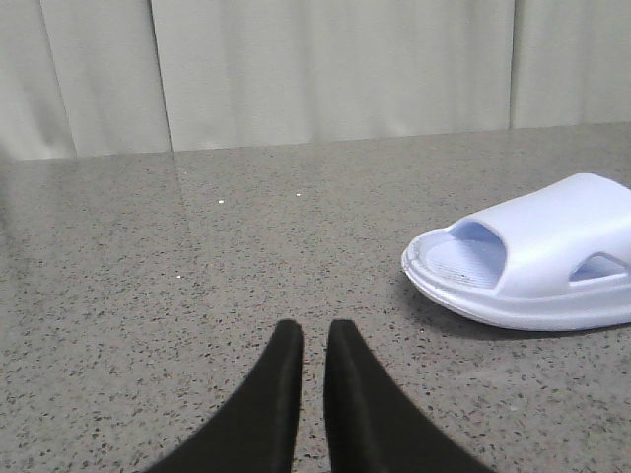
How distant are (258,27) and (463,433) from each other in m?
0.500

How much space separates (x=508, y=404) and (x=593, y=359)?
2.17 inches

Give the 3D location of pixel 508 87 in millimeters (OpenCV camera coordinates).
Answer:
(243, -165, 620)

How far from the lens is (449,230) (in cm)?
31.5

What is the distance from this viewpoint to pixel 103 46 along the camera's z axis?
0.566 meters

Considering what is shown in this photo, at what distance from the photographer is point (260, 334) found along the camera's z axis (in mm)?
265

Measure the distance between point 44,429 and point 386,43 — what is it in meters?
0.532

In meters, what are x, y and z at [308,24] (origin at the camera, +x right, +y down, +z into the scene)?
(-0.010, -0.232, 0.588)

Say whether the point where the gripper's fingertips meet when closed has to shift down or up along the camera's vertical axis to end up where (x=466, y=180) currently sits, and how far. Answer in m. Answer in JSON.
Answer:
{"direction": "up", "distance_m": 0.068}

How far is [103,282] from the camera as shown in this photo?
328 millimetres

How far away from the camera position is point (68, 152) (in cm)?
62.2

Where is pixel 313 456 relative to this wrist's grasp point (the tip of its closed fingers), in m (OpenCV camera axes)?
(-0.001, 0.061, 0.076)

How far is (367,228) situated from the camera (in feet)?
1.254

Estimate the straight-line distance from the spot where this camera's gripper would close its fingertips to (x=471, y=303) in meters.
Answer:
0.148

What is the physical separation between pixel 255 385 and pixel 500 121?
0.628 m

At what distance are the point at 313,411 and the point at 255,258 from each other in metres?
0.149

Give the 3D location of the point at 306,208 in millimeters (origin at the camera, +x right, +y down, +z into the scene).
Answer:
(-9, -8, 425)

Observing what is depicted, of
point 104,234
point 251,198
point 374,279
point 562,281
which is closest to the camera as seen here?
point 562,281

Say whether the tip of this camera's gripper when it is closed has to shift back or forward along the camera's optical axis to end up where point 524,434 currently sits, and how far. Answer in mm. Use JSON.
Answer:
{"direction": "forward", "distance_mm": 80}

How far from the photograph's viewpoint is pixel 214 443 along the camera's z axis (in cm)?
6.6

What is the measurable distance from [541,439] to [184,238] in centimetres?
28.0

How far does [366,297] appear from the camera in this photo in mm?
293

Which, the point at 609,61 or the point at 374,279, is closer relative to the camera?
the point at 374,279

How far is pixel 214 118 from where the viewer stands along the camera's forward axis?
0.609 metres

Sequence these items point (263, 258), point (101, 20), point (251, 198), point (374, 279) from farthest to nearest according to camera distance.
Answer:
1. point (101, 20)
2. point (251, 198)
3. point (263, 258)
4. point (374, 279)

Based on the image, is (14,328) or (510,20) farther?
(510,20)

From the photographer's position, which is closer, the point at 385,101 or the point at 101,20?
the point at 101,20
